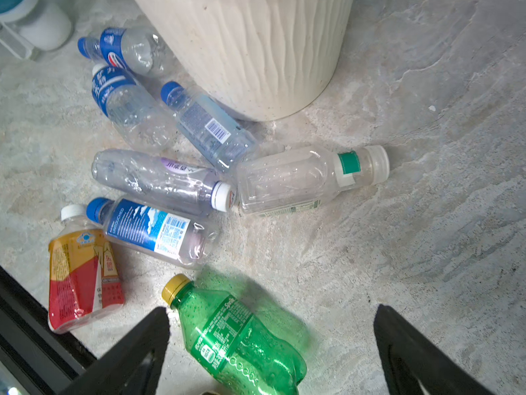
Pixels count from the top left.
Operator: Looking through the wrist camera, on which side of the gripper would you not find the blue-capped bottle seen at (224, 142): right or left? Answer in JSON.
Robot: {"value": "right"}
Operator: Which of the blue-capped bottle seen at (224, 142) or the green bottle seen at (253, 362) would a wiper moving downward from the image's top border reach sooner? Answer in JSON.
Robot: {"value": "the blue-capped bottle"}
